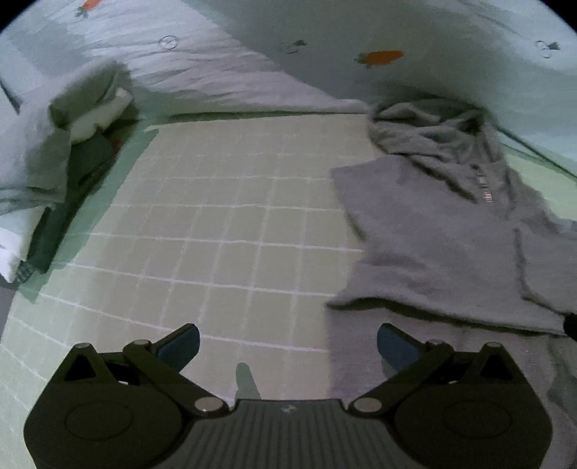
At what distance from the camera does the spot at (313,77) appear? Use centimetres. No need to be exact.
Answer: 35 cm
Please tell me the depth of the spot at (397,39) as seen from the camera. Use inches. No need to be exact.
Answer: 10 in
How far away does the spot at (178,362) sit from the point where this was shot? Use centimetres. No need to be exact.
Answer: 11 cm
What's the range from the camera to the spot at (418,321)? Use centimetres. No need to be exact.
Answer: 20 cm
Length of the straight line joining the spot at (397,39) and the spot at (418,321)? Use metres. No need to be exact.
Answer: 0.34 m
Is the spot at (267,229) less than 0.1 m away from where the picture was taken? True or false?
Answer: false
